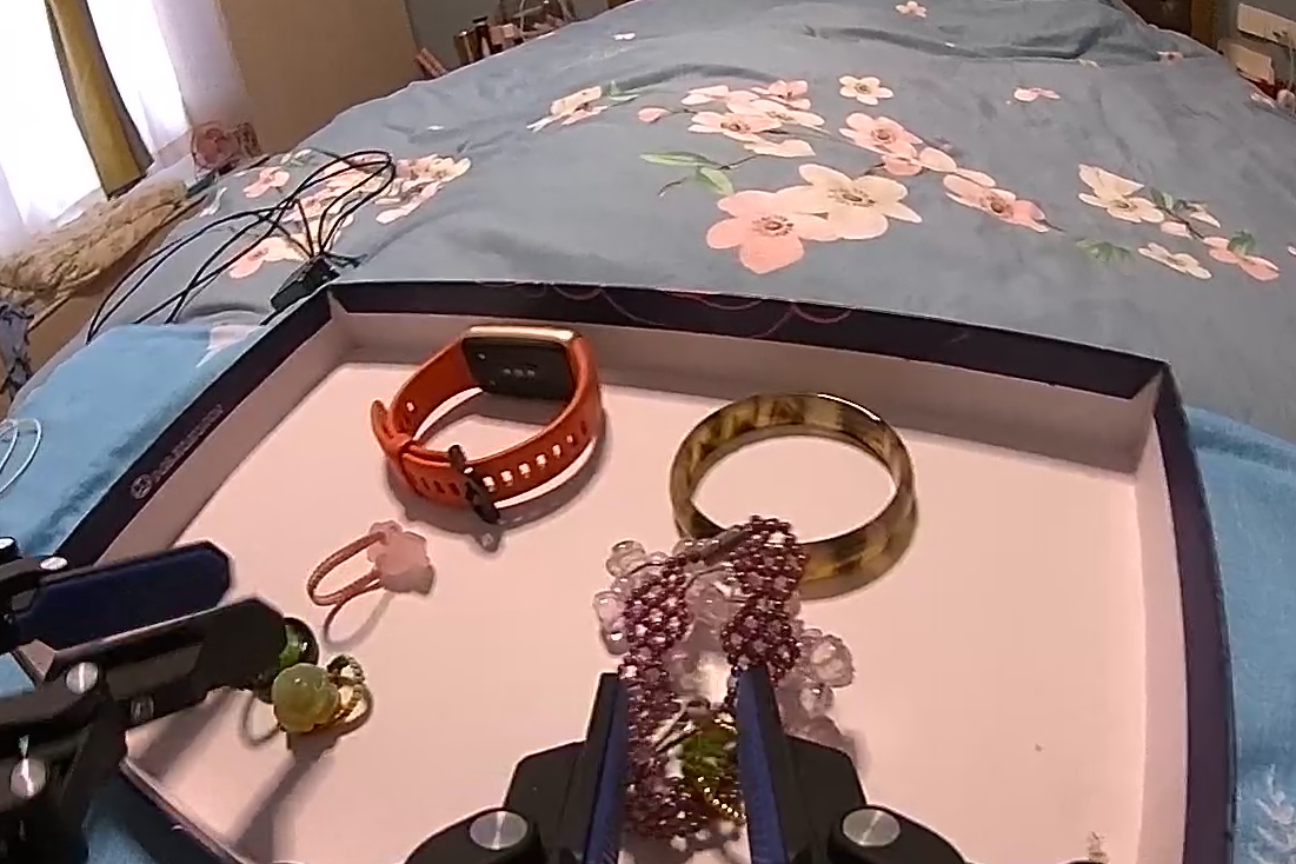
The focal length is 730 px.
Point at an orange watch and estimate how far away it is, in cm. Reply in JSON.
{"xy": [494, 358], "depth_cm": 21.8}
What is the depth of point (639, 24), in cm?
123.7
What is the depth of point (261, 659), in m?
0.14
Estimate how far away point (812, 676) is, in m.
0.13
